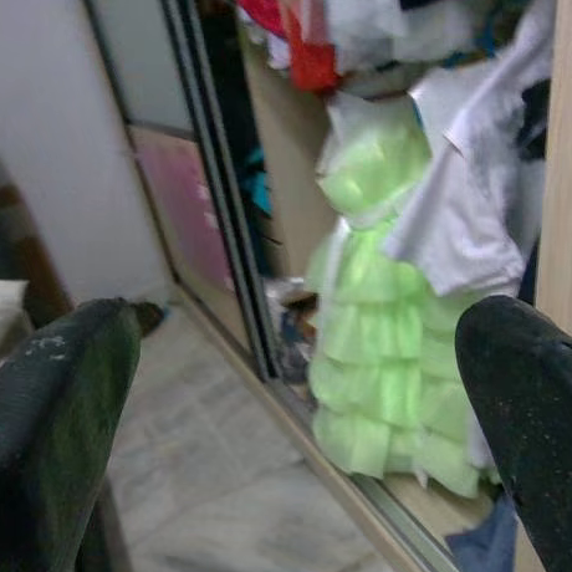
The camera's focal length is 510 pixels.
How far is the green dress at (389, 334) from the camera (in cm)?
81.9
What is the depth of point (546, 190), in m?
0.32
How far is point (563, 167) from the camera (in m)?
0.30
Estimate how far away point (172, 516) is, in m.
1.07
